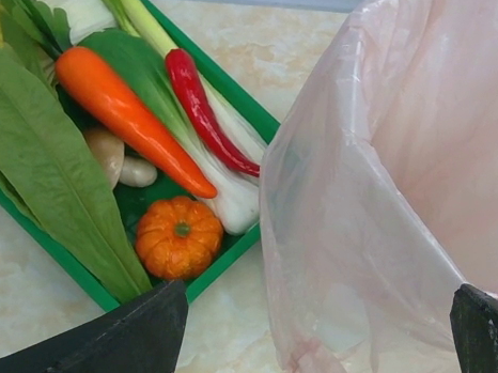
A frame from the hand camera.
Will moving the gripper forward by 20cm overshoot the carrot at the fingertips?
no
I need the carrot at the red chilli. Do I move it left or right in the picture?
right
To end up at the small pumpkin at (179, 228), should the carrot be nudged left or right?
right
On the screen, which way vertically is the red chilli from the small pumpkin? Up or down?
up
